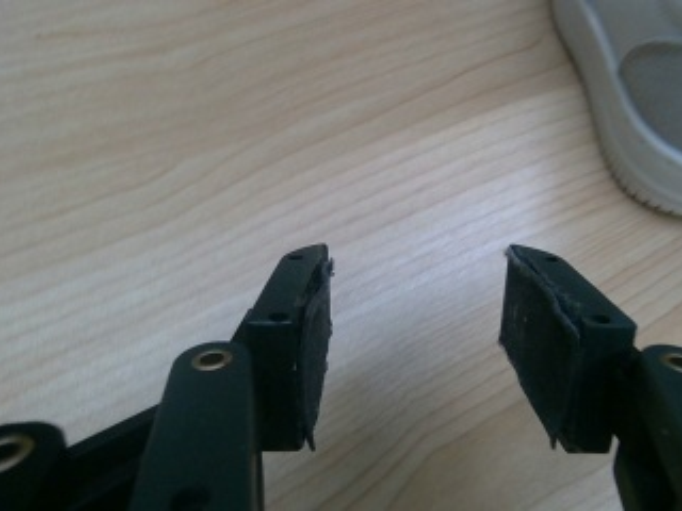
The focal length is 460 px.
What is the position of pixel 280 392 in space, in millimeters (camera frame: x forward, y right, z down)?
(75, -10, 22)

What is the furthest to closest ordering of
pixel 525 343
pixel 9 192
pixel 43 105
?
1. pixel 43 105
2. pixel 9 192
3. pixel 525 343

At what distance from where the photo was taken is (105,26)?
20.5 centimetres

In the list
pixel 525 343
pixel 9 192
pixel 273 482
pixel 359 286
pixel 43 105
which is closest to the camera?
pixel 525 343

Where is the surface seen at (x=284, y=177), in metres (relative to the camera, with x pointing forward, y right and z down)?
(0.160, -0.019, -0.027)

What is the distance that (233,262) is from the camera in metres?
0.144

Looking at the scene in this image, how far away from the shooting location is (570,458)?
111 millimetres

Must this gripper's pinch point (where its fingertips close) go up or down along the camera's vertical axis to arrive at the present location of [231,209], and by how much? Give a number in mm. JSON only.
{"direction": "up", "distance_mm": 22}

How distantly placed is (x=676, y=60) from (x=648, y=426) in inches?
4.60

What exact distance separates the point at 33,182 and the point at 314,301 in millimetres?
130

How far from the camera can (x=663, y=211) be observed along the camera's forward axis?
146mm

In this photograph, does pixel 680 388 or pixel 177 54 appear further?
pixel 177 54

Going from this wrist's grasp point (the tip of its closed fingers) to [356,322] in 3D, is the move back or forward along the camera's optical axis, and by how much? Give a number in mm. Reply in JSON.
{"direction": "forward", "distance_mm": 20}

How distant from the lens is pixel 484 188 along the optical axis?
154 mm

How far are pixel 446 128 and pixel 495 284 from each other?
0.212 ft

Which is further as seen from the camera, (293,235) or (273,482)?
(293,235)

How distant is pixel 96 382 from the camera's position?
128 millimetres

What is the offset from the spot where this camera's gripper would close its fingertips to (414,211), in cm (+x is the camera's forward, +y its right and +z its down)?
(3.8, 0.7, -2.2)

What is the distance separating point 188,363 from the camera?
0.230 ft

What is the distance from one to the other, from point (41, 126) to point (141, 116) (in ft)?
0.117

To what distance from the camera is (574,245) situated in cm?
14.1

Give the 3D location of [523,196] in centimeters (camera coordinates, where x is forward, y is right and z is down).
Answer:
(15.2, 6.1, -2.0)

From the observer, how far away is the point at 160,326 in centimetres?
13.5

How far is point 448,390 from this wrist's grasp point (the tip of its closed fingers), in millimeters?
32

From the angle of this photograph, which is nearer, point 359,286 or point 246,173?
point 359,286

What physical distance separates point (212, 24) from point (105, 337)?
0.466 feet

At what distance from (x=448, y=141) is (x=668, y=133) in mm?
69
